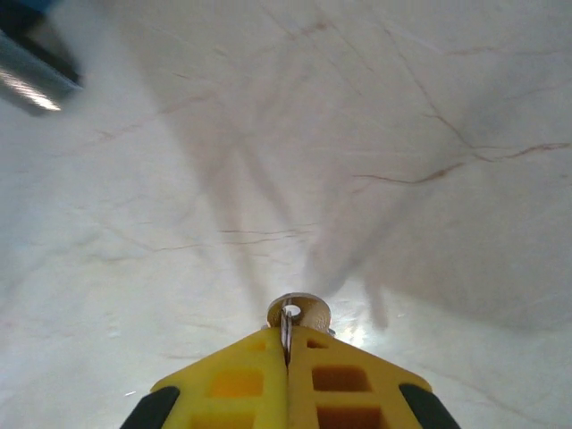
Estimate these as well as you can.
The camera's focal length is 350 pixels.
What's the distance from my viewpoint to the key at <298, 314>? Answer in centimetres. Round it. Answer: approx. 9 centimetres
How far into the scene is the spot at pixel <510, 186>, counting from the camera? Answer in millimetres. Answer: approx. 90 millimetres
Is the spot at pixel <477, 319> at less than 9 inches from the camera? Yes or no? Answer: yes
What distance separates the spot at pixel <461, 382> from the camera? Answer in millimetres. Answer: approx. 105 millimetres
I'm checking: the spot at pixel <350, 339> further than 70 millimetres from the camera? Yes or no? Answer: yes
